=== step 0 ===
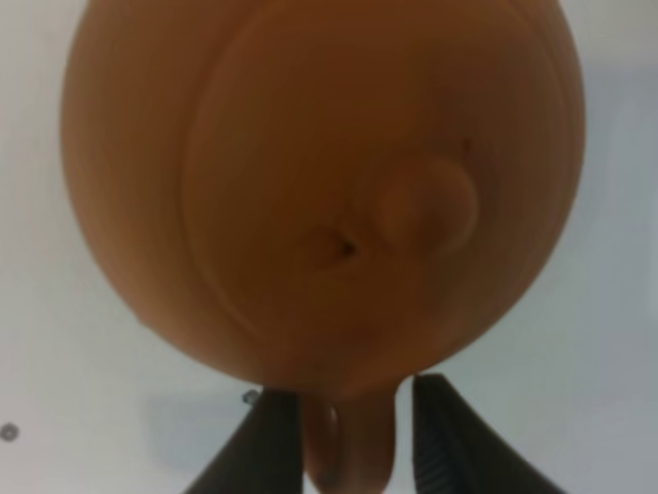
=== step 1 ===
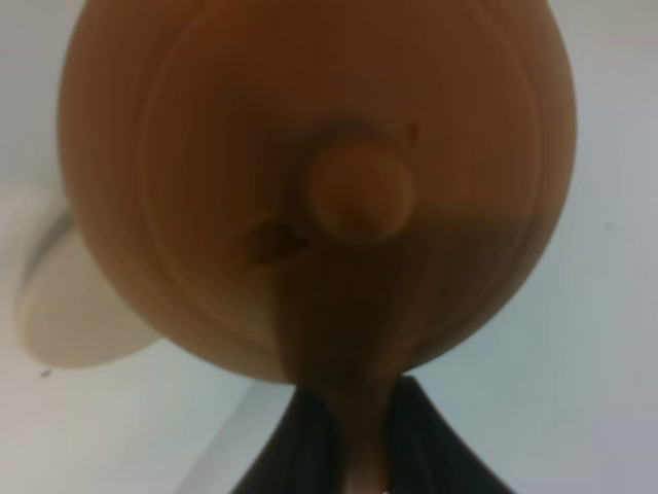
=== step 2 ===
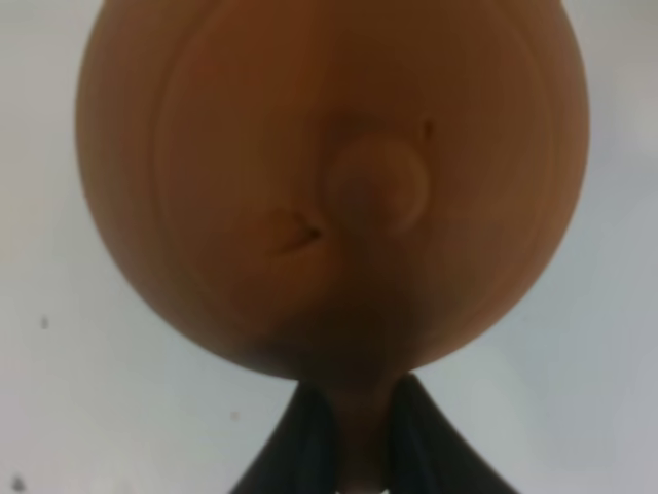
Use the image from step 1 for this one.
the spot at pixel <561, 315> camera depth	324 millimeters.
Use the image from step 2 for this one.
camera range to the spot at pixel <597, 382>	251 millimeters.
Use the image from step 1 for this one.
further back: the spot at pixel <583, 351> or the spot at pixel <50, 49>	The spot at pixel <583, 351>.
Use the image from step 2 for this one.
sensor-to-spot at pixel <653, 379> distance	253 millimeters.
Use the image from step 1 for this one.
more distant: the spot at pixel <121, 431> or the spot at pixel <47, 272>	The spot at pixel <121, 431>.
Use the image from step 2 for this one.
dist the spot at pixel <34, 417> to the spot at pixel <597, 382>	218 millimeters.
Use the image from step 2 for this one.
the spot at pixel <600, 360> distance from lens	252 millimeters.
